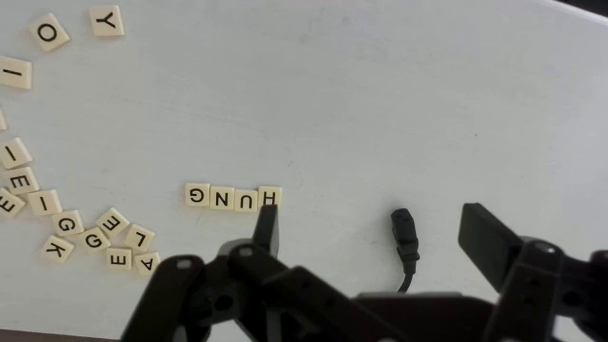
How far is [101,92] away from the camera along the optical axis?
24.8 centimetres

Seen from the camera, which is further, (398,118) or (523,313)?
(398,118)

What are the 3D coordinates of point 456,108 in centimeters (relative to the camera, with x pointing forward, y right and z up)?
(28.3, 12.2, 5.3)

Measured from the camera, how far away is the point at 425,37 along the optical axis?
0.263 metres

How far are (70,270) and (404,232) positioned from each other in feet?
0.907

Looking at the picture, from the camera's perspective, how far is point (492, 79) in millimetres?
279

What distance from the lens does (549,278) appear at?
0.305 ft

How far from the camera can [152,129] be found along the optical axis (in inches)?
10.25

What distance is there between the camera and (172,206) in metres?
0.280

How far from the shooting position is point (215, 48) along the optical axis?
0.814 feet

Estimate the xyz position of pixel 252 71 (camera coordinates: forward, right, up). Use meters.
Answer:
(0.256, -0.039, 0.075)

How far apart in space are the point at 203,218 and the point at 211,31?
0.144m

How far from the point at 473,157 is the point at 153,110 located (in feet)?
0.856

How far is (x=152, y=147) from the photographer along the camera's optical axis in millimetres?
264

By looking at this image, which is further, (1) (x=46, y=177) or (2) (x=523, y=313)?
(1) (x=46, y=177)

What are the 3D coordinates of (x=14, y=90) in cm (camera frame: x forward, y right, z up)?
(24.1, -20.2, 5.8)

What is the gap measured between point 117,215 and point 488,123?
0.309 metres

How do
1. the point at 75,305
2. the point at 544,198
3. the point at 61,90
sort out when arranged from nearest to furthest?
the point at 61,90 → the point at 75,305 → the point at 544,198

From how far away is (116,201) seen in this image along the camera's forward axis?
27.3 centimetres

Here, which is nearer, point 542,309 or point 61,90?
point 542,309

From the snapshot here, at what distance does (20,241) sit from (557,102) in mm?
449

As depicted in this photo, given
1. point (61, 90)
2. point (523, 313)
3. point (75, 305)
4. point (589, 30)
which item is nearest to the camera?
point (523, 313)

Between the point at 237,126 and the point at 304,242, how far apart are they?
0.115 m
